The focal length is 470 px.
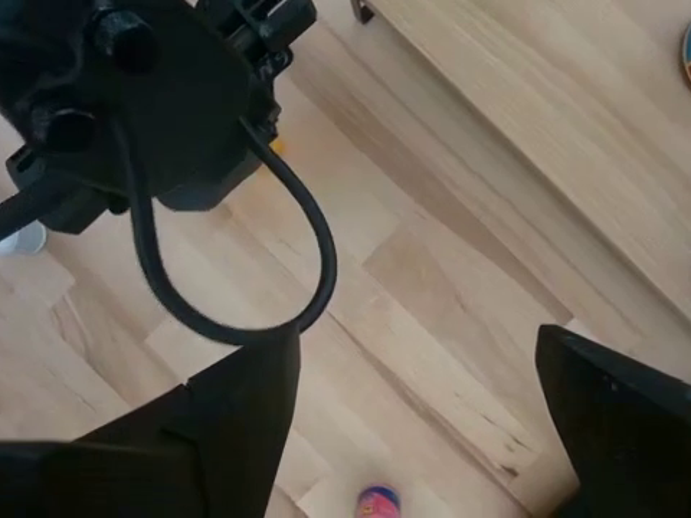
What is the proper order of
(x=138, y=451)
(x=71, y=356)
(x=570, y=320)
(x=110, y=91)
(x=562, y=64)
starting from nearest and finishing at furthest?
(x=138, y=451) → (x=110, y=91) → (x=562, y=64) → (x=570, y=320) → (x=71, y=356)

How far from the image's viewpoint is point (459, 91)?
33.0 centimetres

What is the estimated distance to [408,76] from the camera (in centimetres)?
37.6

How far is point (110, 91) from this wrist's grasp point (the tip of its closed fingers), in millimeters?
108

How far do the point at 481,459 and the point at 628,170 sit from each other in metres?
0.253

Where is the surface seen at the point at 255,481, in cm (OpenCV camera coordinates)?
(-1.5, 3.8, 8.0)

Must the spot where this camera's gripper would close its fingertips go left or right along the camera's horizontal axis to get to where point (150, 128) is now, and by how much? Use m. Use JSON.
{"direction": "left", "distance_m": 0.079}

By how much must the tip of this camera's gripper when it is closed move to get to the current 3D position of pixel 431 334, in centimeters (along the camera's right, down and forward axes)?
(5.2, 4.3, 27.1)

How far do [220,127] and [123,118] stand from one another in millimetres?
36

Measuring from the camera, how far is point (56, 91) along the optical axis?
123 mm

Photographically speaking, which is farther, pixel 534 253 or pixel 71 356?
pixel 71 356

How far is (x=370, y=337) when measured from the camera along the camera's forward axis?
0.386 metres

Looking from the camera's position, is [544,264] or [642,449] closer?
[642,449]

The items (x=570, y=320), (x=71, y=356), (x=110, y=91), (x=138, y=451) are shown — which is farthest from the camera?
(x=71, y=356)

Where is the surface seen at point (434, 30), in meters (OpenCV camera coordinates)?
(0.063, -0.162, 0.328)

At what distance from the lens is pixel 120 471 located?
46 millimetres

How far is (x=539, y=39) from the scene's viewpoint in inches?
12.49

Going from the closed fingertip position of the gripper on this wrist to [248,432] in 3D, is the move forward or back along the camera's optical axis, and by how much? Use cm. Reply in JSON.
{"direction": "back", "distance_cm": 3.2}

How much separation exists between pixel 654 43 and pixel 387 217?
226mm

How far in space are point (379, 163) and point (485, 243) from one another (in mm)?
108

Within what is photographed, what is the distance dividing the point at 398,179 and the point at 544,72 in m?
0.132

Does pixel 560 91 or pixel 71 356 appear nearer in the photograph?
pixel 560 91

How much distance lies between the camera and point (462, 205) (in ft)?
1.222

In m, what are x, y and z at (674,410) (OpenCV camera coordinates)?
(0.047, 0.021, 0.062)

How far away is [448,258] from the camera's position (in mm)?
375

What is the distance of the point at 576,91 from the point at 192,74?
275 millimetres

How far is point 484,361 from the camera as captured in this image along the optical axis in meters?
0.374
